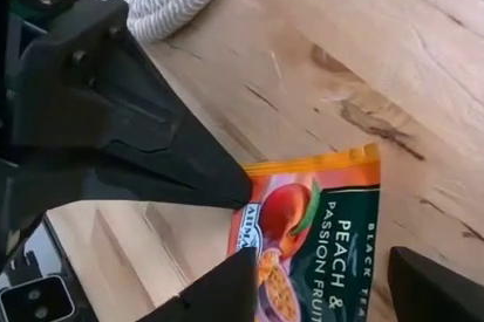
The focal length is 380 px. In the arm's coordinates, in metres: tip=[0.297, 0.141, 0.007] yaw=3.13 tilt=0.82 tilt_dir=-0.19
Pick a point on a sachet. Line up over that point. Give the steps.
Sachet: pixel (311, 266)
Where the gripper would land: (340, 255)
Offset right in the picture ~ -0.010 m
Offset up in the picture ~ -0.006 m
Picture right, in the arm's axes = (cos(yaw), sin(yaw)) = (cos(3.13), sin(3.13)) = (-1.000, 0.012)
Picture up, in the arm's axes = (-sin(yaw), cos(yaw)) = (-0.012, -1.000)
Move = offset right * picture right + offset up * picture up = -0.010 * (-1.000, 0.012) + (-0.006) * (-0.012, -1.000) = (0.010, 0.006) m
New position = tip + move = (0.297, 0.141) + (0.010, 0.006) = (0.307, 0.147) m
Length of the move = sqrt(0.010**2 + 0.006**2) = 0.012 m
Lined up before the move (within 0.02 m)? 0.012 < 0.02, so yes
